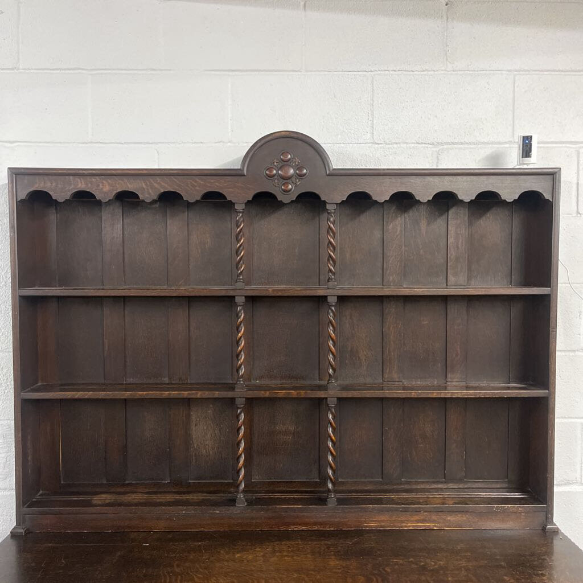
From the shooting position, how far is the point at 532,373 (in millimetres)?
1821

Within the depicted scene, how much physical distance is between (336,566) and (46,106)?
1.81 metres

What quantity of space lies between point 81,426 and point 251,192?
103cm

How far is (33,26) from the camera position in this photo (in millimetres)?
1843

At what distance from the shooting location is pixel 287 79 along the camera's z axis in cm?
186

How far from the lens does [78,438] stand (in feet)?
6.07

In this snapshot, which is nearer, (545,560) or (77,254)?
(545,560)

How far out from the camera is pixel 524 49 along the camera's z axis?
1873 millimetres

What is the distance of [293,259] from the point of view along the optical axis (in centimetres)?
184

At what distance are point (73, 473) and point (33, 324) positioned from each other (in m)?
0.55

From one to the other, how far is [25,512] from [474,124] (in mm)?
2036

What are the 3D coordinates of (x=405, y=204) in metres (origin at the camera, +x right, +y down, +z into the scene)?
(0.41, -0.31, 1.83)

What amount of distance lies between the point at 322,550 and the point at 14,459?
1.13 meters

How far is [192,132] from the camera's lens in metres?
1.86

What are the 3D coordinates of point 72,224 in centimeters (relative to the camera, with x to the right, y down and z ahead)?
(-77, -24, 182)

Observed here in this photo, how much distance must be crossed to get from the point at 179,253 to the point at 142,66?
2.25 feet

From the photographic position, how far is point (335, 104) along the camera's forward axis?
6.11 ft

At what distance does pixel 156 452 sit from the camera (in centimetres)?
185

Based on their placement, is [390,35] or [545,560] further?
[390,35]

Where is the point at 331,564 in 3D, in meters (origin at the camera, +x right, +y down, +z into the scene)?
(0.11, 0.79, 1.48)
